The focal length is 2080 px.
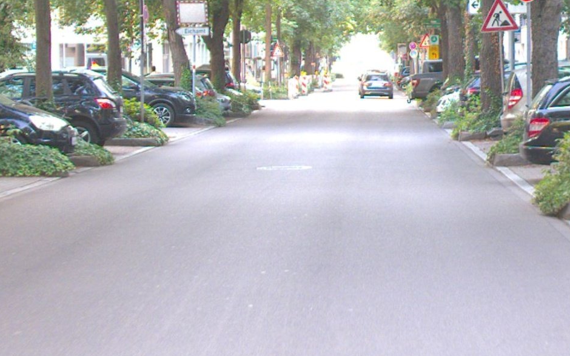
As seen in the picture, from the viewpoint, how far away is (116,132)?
40557 millimetres

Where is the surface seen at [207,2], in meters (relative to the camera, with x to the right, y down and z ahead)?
(-2.31, -5.17, 61.60)

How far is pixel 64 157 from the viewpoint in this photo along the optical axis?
1242 inches

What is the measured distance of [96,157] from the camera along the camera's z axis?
3520 centimetres

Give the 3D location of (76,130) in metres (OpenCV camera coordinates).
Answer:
(-3.26, -0.73, 32.61)

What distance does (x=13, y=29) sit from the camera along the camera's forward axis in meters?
73.9

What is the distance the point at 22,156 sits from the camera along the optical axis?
3128 centimetres

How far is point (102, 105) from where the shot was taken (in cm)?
4051

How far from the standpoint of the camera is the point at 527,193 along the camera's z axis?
25.1 metres

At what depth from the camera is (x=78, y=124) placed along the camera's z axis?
109ft

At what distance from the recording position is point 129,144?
3646 cm
